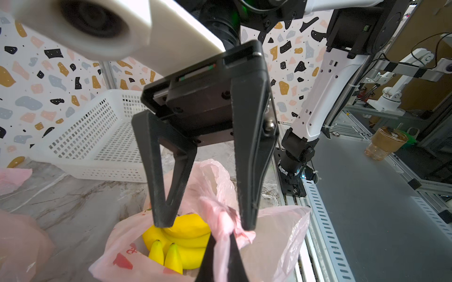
### How far ahead of your fingertips is the banana near (186, 234), counting only the way the gripper faces?
4.8 inches.

### The banana near (186, 234), left of the hand or right of it?
Left.

